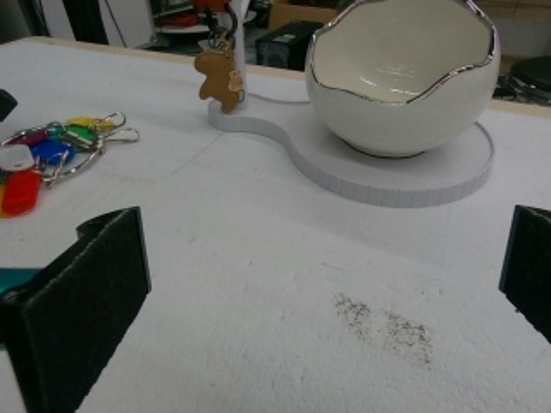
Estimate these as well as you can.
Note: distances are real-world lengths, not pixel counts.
The point at 155,90 and the point at 367,136 sit about 27.9 cm from each other.
Of the point at 155,90 and the point at 513,80, the one farther from the camera is the point at 513,80.
From the lens, the point at 484,265 is about 21.6 cm away.
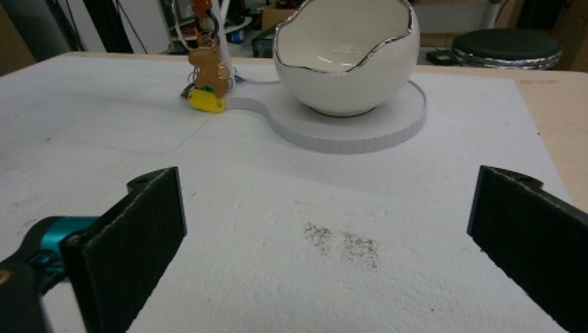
The point at 56,136 and the point at 321,225 sit about 32.8 cm from each other.
Of the point at 357,14 and the point at 275,78, the one farther from the camera is the point at 275,78.
From the lens, the point at 321,225 is about 21.0 cm away.
